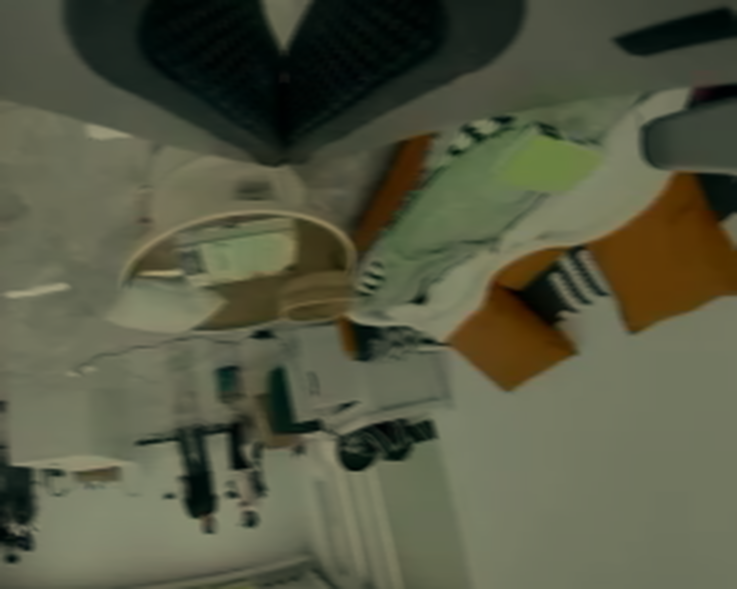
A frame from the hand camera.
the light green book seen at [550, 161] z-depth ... 0.82m
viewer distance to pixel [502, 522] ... 1.69m
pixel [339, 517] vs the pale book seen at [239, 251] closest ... the pale book seen at [239, 251]
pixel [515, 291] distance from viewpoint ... 1.44m
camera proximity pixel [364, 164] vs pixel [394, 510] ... pixel [364, 164]
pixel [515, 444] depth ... 1.64m
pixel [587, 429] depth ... 1.31m
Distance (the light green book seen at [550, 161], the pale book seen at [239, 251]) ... 0.70m
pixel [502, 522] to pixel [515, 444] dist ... 0.45m
